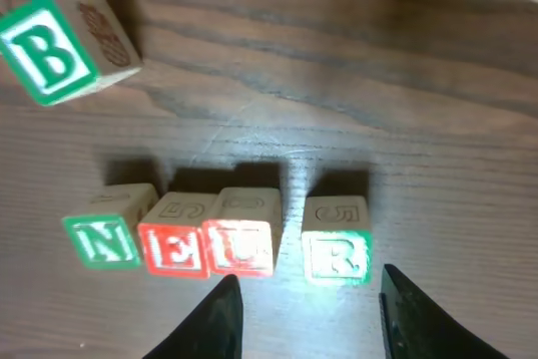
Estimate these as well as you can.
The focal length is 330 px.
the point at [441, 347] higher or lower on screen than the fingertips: Lower.
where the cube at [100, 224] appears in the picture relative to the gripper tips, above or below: Above.
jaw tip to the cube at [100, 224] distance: 104 millimetres.
